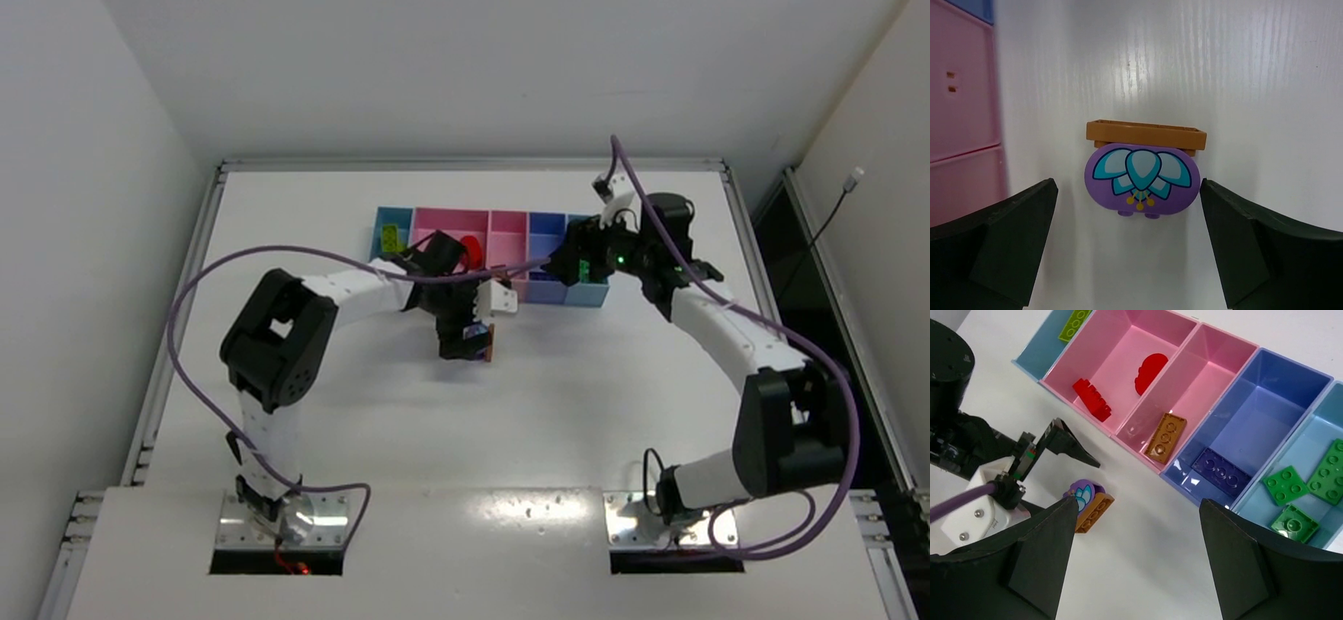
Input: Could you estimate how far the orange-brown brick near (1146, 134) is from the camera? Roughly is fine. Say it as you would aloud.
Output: thirteen centimetres
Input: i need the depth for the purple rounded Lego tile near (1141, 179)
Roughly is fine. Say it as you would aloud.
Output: fourteen centimetres
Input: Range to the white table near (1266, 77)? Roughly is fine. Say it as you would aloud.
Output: fifteen centimetres
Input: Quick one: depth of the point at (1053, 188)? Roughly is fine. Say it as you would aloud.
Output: fifteen centimetres
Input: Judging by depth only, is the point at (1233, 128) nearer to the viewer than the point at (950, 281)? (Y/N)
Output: N
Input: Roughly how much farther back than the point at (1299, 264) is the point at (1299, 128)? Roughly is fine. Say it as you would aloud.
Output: ten centimetres
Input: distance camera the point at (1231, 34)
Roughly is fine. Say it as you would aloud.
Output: fifteen centimetres
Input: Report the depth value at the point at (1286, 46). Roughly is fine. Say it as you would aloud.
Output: fifteen centimetres
